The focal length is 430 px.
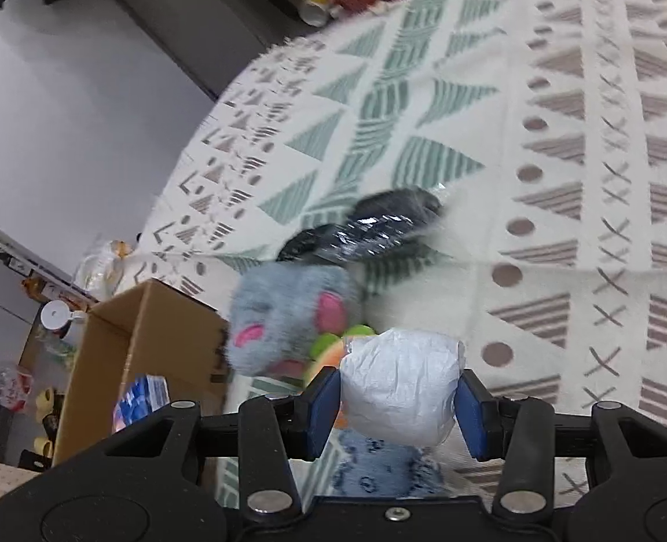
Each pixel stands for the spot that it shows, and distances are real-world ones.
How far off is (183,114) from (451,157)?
1538 millimetres

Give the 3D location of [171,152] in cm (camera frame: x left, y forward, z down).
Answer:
(63.5, 154.8, -45.1)

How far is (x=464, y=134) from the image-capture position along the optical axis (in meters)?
0.306

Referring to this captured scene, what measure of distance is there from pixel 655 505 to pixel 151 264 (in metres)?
0.567

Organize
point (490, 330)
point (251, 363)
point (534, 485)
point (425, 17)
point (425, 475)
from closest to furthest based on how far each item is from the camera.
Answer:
1. point (534, 485)
2. point (425, 475)
3. point (490, 330)
4. point (251, 363)
5. point (425, 17)

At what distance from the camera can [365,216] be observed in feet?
0.876

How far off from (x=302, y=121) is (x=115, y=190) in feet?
3.880

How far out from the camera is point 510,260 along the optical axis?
239mm

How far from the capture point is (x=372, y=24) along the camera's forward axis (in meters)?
0.504

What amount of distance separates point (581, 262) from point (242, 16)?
29.93 inches

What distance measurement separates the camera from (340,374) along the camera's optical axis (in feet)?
0.430

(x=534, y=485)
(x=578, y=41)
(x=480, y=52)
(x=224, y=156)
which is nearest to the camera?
(x=534, y=485)

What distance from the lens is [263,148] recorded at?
19.79 inches

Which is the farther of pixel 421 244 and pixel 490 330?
pixel 421 244

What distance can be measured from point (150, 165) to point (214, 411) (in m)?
1.395

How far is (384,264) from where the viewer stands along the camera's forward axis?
29.0cm

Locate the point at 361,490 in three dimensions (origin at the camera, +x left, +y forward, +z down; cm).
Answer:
(-1.2, 21.0, 11.7)

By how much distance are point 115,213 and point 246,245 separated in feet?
3.948

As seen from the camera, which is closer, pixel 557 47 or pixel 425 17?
pixel 557 47

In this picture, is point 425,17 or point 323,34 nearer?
point 425,17

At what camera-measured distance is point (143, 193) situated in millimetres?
1475

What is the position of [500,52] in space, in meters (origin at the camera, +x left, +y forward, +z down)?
(-0.140, 0.325, -0.194)

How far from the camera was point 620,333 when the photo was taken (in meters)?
0.182
